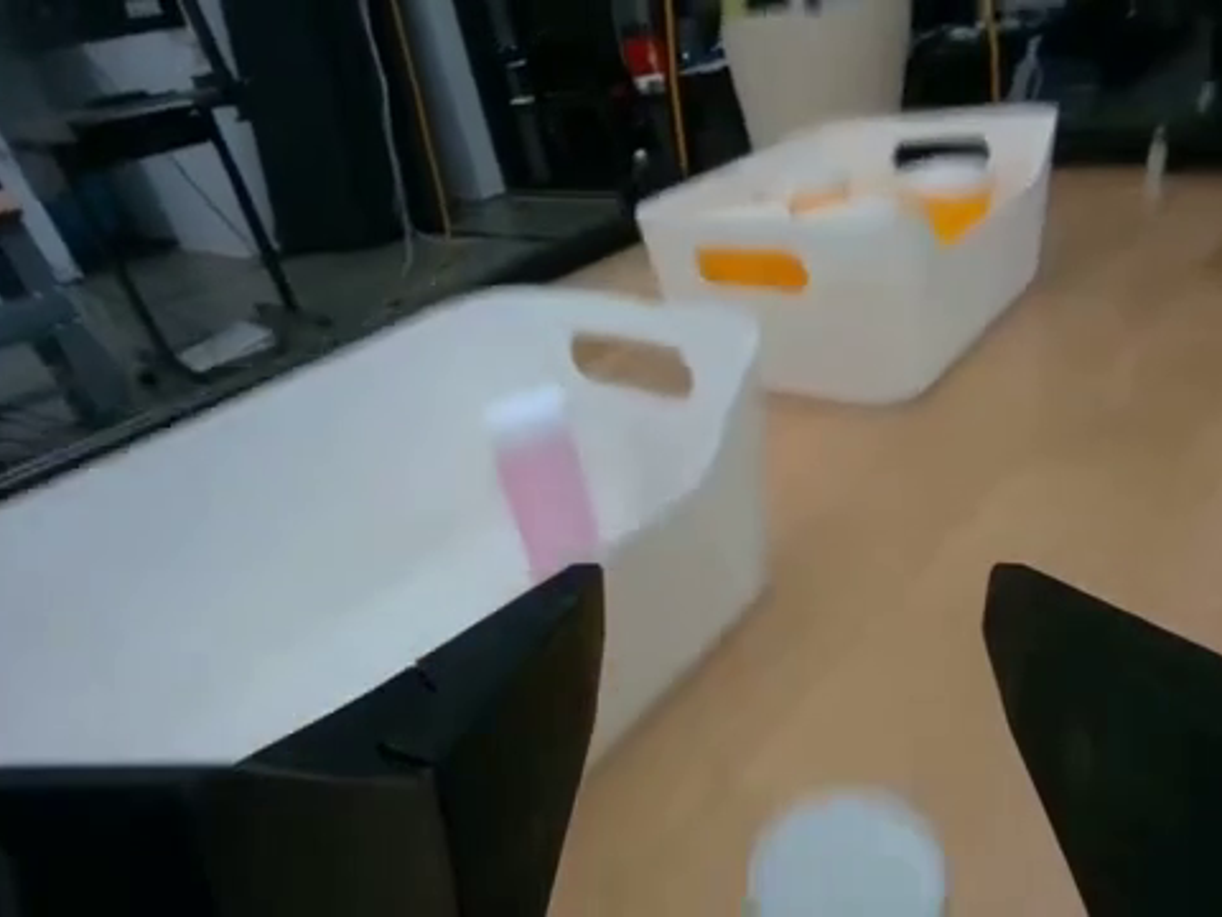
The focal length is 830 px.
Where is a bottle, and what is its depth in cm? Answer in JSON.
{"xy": [528, 421], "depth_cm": 23.9}
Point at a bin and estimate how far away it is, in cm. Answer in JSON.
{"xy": [148, 615], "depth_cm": 24.1}
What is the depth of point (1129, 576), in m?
0.232
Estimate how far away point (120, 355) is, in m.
3.127
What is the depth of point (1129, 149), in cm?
60.9
